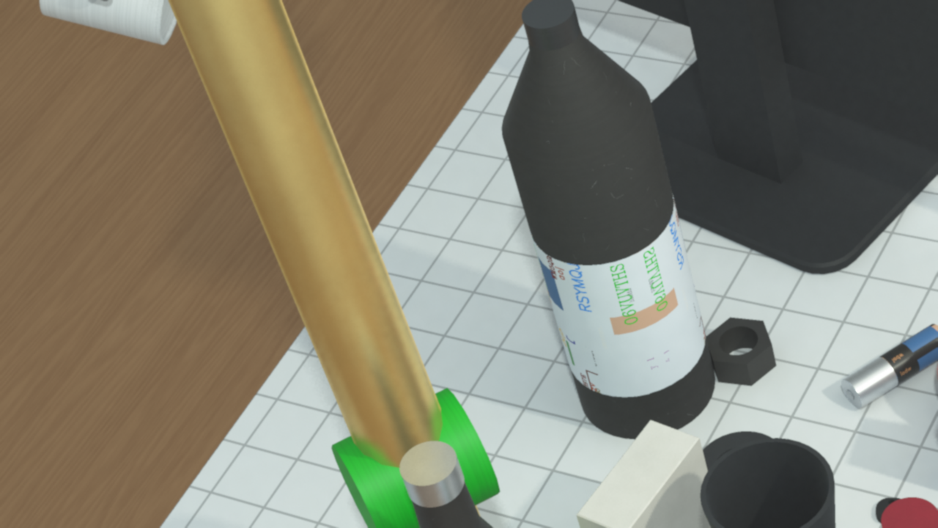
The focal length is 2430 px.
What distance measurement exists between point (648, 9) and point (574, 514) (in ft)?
1.25

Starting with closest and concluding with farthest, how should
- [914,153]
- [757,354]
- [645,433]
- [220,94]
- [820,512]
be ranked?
[220,94], [820,512], [645,433], [757,354], [914,153]

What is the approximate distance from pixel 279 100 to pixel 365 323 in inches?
5.48

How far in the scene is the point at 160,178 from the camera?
3183 mm

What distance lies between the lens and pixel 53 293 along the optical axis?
3.07m

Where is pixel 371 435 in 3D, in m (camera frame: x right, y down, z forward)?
(-0.052, 0.092, 1.300)

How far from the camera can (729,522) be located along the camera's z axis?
1387 millimetres

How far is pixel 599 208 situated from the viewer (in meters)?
1.39

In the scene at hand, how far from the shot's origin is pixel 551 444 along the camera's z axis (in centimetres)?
154.4

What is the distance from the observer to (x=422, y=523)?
49.39 inches

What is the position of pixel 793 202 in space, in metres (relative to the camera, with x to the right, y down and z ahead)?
(0.218, -0.041, 1.637)

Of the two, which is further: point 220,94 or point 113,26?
point 113,26

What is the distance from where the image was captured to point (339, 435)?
159.2 cm

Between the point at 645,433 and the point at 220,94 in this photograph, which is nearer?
the point at 220,94

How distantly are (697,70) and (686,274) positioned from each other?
323mm

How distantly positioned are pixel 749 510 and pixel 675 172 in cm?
35.4

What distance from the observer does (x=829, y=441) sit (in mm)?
1492

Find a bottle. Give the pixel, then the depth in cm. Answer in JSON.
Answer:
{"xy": [605, 229], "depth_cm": 140.6}
